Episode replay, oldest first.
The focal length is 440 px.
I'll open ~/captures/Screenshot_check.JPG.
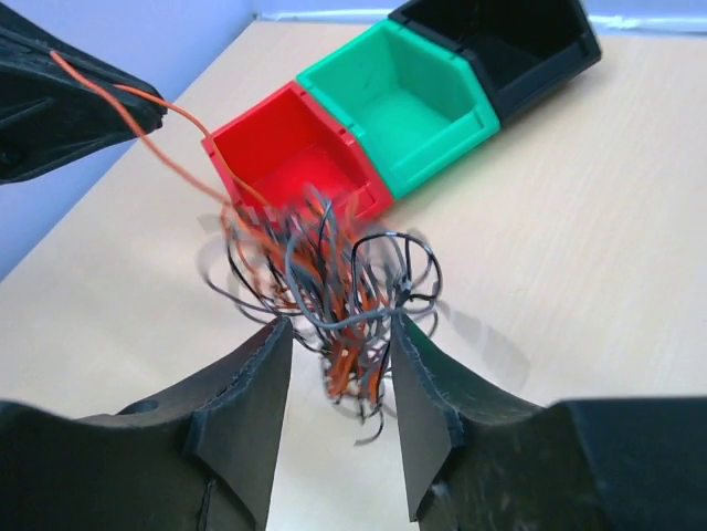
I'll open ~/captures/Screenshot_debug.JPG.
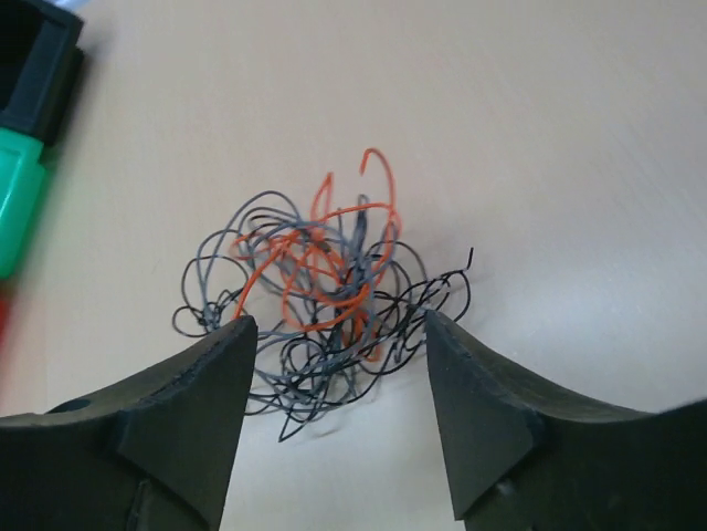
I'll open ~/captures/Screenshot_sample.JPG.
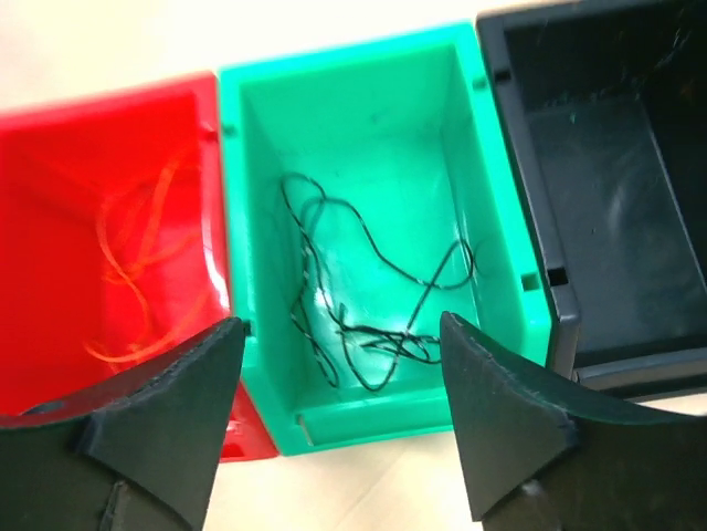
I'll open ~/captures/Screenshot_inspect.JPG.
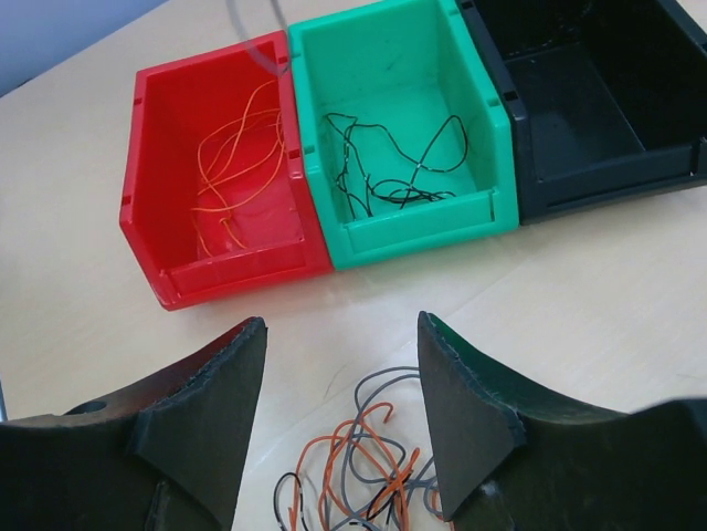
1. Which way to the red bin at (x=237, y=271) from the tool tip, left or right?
I'm going with left.
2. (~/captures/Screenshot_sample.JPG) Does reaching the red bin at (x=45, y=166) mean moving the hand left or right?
Left.
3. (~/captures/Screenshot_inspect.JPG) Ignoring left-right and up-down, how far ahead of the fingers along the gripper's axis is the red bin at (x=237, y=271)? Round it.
0.10 m from the fingertips.
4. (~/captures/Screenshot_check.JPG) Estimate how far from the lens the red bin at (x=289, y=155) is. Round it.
That's 0.51 m.
